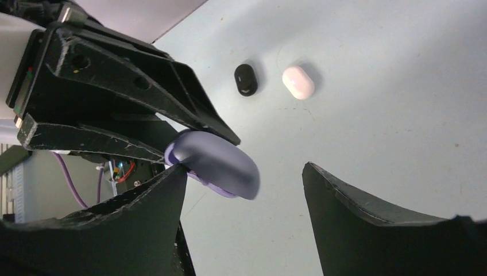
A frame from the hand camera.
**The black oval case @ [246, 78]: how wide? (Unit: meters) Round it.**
I'd estimate 0.04 meters.

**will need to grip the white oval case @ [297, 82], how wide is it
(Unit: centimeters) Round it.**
4 centimeters

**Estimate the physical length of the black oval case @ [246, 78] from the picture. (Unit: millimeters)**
Around 65 millimeters, longest side.

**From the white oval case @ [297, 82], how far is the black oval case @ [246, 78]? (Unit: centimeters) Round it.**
~10 centimeters

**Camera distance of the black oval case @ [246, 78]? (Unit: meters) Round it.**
Around 0.46 meters.

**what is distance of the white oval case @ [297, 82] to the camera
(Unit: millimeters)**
About 416 millimeters from the camera.

